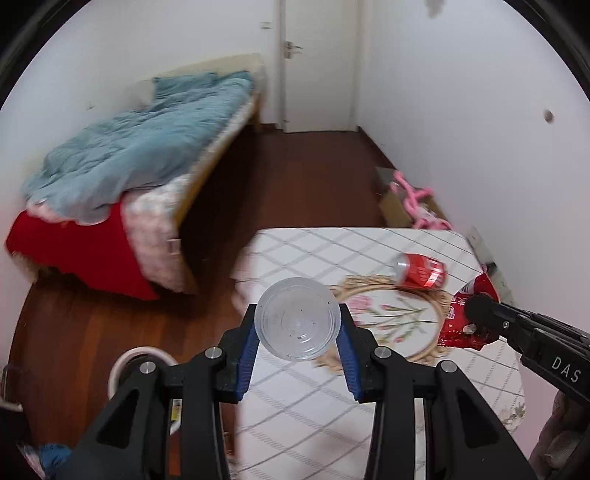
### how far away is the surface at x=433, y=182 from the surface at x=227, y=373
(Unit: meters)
1.370

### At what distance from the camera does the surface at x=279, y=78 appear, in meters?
1.829

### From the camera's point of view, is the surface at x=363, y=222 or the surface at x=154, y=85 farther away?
surface at x=154, y=85

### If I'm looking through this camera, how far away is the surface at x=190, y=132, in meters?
0.670

